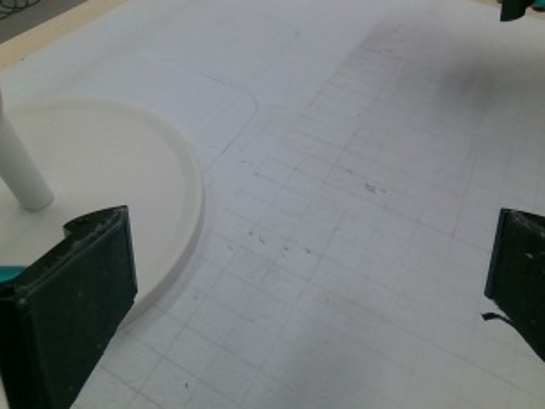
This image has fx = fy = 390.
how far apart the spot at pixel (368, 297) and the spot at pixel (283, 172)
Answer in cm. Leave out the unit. 11.1
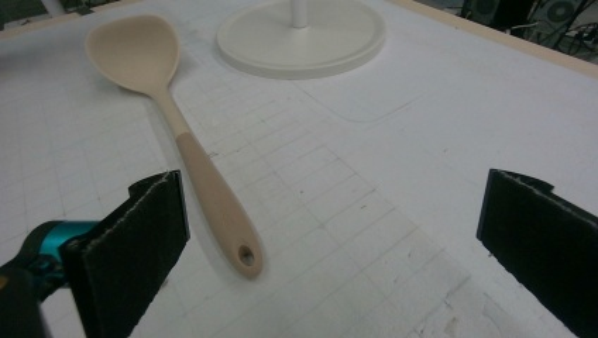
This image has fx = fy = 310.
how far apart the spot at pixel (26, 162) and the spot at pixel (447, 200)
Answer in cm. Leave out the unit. 33.6
